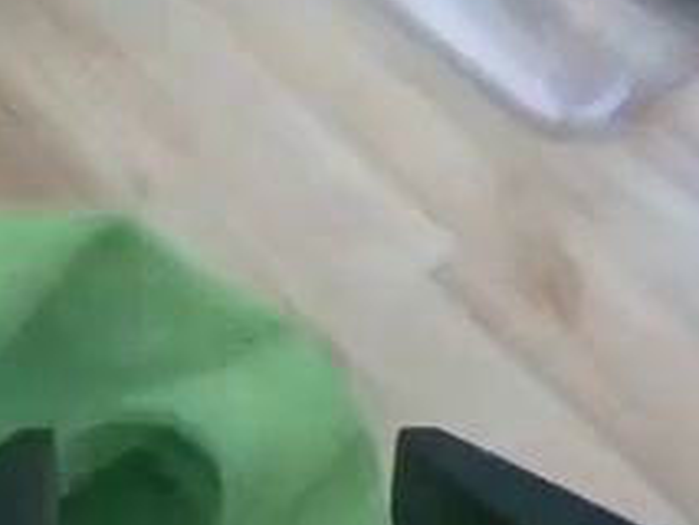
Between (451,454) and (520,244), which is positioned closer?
(451,454)

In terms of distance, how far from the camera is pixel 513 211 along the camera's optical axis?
39.9 centimetres

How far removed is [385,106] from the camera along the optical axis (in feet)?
1.351

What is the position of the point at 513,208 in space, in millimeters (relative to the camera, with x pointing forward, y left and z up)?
(400, -55, 19)

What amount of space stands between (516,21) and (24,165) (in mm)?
238

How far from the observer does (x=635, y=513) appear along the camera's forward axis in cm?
33.1

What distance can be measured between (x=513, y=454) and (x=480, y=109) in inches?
6.07

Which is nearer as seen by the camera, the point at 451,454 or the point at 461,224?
the point at 451,454

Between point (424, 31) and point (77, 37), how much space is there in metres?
0.147

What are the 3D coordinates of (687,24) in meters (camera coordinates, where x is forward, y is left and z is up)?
(0.525, -0.148, 0.108)

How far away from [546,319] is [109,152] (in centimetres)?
15.3

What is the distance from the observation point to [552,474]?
0.328m

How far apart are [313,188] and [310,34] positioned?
3.33 inches

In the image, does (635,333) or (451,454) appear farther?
(635,333)

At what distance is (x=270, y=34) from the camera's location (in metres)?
0.416

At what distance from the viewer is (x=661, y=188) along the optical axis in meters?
0.438

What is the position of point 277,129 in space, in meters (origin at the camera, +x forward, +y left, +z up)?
(0.381, 0.027, 0.047)

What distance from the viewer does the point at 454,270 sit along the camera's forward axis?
0.368 metres

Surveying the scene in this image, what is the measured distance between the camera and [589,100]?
1.502 feet

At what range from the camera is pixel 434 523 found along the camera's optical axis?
98mm

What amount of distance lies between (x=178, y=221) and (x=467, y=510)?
25.6 cm
